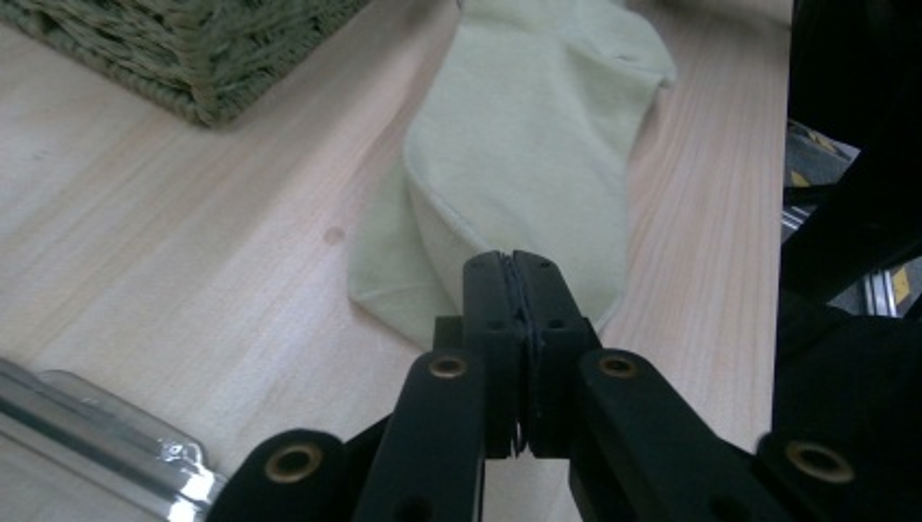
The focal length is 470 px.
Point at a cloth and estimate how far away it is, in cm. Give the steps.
Location: (503, 183)
Edge pixels: (405, 146), (625, 199)
Apparent size = √((625 − 405)² + (199 − 146)²) = 226 px
Actual size ≈ 8.5 cm
Distance from the camera = focal length × actual size / apparent size = 470 × 8.5 / 226 = 17.7 cm
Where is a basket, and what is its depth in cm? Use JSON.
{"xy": [201, 53], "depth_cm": 12.8}
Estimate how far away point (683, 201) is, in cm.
19.1
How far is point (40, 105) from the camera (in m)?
0.140
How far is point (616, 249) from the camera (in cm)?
16.6
